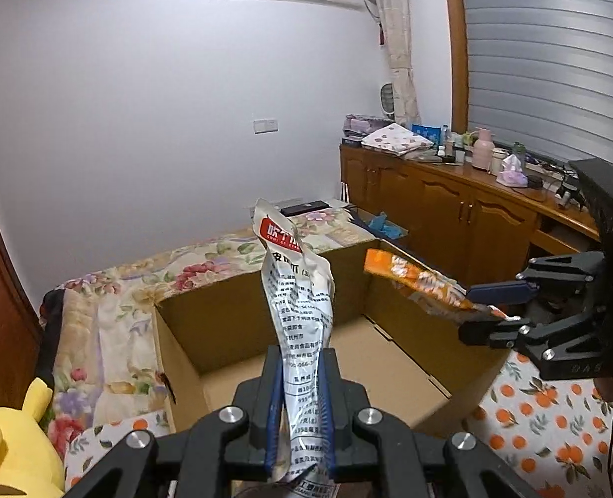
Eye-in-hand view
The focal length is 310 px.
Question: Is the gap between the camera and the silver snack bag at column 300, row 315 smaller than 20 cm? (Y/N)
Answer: Y

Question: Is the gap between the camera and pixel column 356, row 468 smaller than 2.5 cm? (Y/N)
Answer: N

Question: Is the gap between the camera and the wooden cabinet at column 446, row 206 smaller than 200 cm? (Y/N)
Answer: Y

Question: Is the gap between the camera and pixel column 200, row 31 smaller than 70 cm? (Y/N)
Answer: N

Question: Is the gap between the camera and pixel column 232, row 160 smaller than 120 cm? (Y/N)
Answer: N

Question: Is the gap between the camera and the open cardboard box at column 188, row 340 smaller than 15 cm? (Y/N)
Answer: N

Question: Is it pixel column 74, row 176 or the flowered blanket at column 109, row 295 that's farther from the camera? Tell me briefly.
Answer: Pixel column 74, row 176 is further.

